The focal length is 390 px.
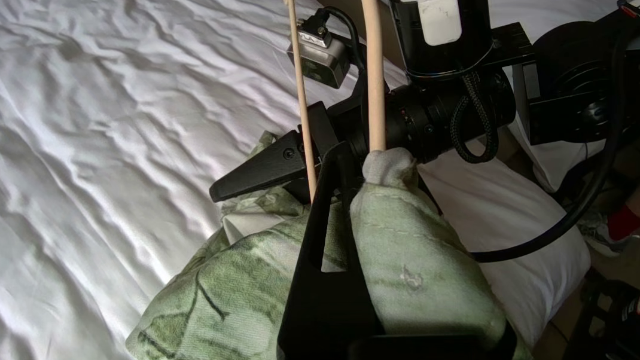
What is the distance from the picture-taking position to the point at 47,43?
565mm

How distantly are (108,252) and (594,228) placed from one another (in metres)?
1.48

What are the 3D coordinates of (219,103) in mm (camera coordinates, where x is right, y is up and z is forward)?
(-147, 113, 570)

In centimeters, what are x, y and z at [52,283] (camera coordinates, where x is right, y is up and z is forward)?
(-27.2, -10.5, 39.9)

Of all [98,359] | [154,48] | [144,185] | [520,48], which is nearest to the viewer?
[520,48]

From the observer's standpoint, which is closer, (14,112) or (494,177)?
(14,112)

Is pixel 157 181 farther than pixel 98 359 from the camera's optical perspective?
Yes

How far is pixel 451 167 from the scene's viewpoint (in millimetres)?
598

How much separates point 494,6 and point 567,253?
0.76 metres

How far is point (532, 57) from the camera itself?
0.756 ft

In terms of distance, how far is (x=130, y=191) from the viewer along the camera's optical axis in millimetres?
471

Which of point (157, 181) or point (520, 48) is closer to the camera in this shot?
point (520, 48)

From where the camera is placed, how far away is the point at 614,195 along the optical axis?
1.35 meters

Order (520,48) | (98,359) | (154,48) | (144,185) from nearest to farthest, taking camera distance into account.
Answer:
(520,48), (98,359), (144,185), (154,48)

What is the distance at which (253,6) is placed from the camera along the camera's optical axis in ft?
2.29

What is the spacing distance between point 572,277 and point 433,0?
0.56 meters

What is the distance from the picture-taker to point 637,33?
0.21 meters

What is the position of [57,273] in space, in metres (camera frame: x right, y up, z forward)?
(-0.271, -0.097, 0.405)

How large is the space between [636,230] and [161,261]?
4.837 ft

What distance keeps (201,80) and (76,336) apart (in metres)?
0.37

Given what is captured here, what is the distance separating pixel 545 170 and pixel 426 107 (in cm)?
111.9

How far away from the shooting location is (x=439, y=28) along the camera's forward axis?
0.684 ft

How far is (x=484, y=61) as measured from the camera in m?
0.23
